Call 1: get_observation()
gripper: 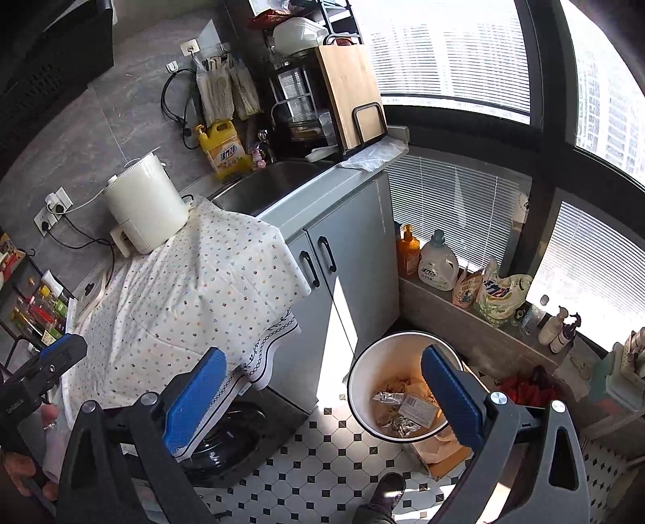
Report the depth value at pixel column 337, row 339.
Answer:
about 87.3 cm
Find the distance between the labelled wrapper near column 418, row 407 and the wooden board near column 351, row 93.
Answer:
about 84.0 cm
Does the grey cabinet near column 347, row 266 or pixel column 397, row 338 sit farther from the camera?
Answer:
the grey cabinet near column 347, row 266
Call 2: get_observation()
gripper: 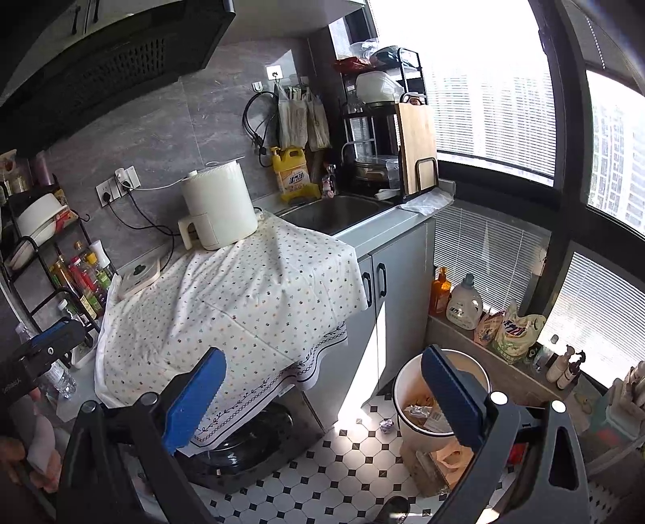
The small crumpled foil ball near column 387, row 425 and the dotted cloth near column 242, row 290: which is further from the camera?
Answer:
the small crumpled foil ball
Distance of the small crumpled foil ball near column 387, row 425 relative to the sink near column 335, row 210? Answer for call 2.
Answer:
about 100.7 cm
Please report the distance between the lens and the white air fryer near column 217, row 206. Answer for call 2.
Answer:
about 67.8 cm
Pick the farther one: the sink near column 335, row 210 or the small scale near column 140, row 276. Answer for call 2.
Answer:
the sink
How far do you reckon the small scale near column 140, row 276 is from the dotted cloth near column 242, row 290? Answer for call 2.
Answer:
about 47.1 cm
